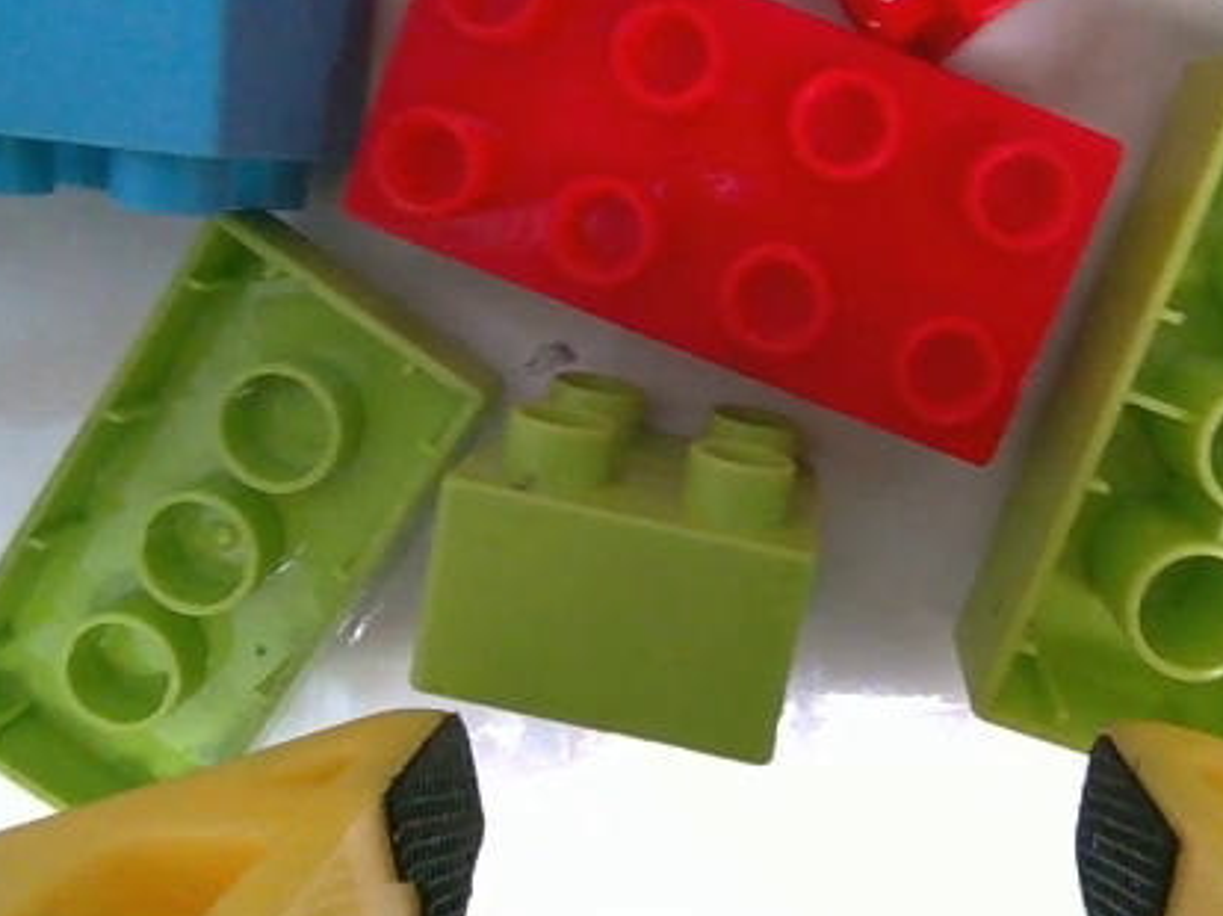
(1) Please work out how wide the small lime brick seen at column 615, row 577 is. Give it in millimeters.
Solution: approximately 32 millimeters
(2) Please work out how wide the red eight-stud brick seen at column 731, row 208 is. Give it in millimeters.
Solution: approximately 31 millimeters
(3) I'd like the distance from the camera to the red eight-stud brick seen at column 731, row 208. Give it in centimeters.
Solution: approximately 10.2 centimeters
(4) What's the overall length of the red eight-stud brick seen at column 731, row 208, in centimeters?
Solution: approximately 6.3 centimeters
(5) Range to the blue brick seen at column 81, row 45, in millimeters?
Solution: approximately 91 millimeters
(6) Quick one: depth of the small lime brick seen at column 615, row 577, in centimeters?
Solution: approximately 9.9 centimeters
